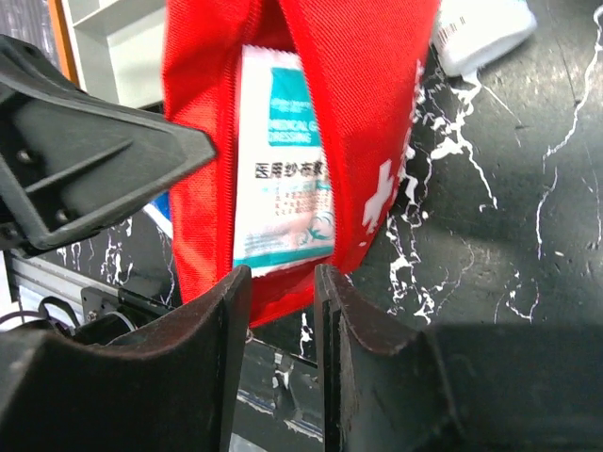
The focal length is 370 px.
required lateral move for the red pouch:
right
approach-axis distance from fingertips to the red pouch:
5cm
